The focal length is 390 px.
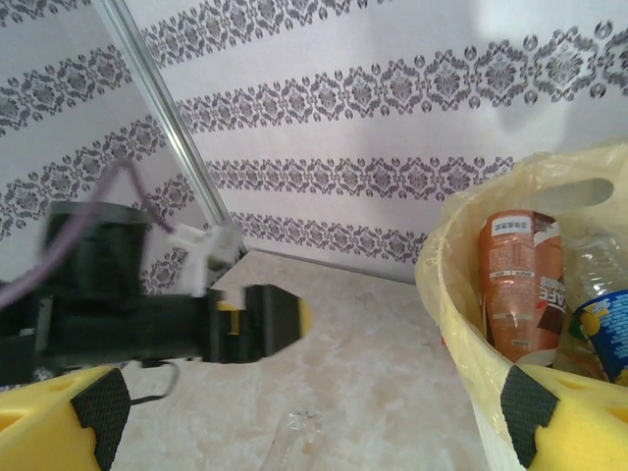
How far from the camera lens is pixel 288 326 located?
0.327 metres

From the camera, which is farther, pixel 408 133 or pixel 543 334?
pixel 408 133

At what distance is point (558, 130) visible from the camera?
0.421 meters

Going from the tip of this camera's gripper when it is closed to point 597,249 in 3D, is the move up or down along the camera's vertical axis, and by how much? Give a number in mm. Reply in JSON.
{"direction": "up", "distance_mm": 27}

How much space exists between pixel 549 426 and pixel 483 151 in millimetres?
463

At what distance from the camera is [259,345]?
31.6 centimetres

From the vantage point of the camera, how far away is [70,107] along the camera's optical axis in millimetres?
667

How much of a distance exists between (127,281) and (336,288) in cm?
49.6

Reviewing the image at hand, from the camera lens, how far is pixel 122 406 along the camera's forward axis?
0.299 ft

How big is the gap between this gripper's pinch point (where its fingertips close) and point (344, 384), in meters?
0.500

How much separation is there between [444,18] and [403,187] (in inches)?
9.31

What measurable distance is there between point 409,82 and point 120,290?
1.342 feet

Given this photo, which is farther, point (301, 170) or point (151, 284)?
point (151, 284)

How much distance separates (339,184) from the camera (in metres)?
0.663

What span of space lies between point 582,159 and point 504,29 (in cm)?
17.1

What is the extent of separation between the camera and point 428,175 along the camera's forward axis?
1.806 ft

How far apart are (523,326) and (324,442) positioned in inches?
13.21

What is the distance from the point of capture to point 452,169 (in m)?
0.523

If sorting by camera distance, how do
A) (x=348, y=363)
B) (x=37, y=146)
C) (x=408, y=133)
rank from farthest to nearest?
(x=37, y=146), (x=348, y=363), (x=408, y=133)

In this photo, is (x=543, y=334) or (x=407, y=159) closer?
(x=543, y=334)

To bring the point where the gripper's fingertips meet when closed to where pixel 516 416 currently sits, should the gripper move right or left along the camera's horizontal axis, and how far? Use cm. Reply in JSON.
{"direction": "right", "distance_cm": 4.7}

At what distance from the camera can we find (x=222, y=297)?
1.081 feet

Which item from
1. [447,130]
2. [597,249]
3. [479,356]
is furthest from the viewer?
[447,130]

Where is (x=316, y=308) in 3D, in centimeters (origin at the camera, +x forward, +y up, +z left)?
(71.0, -12.7, -0.4)

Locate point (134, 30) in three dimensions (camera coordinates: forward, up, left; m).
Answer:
(0.711, 0.389, 0.334)

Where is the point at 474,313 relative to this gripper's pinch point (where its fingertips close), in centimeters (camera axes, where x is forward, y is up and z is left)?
(18.4, -1.8, -11.5)

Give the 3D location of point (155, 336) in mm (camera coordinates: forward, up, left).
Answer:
(298, -75, 123)
